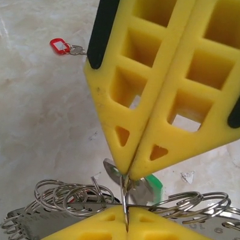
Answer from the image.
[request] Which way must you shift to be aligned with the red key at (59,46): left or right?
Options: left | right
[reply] left
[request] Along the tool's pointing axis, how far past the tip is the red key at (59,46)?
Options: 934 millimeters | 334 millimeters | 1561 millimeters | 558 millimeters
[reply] 334 millimeters
